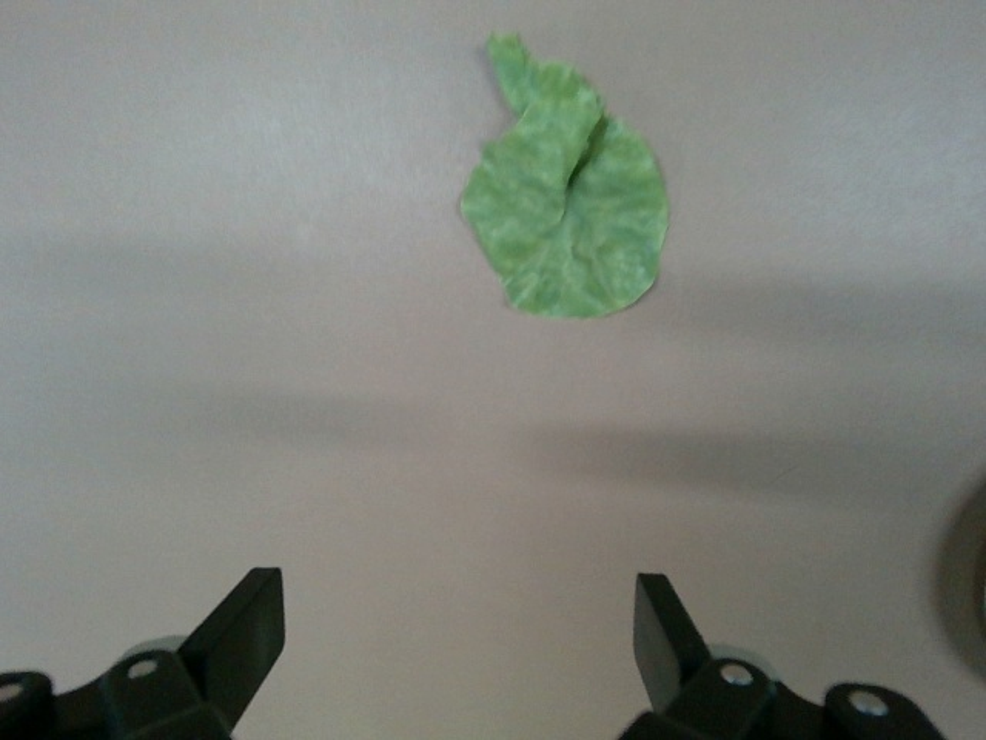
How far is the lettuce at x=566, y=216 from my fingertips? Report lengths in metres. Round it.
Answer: 0.22
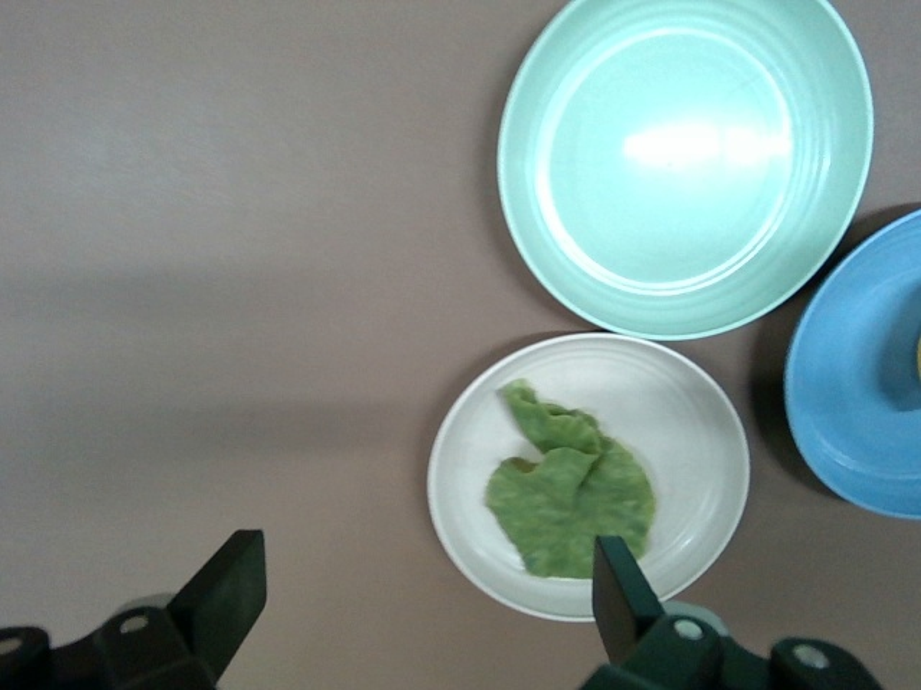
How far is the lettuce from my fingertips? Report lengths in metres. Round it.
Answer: 0.20
